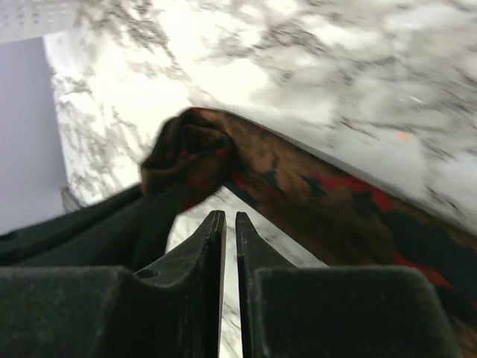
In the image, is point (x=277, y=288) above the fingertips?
no
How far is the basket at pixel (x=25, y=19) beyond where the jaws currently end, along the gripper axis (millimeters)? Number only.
225
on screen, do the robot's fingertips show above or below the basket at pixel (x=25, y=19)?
below
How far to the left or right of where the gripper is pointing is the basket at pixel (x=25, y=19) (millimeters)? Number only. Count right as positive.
-204
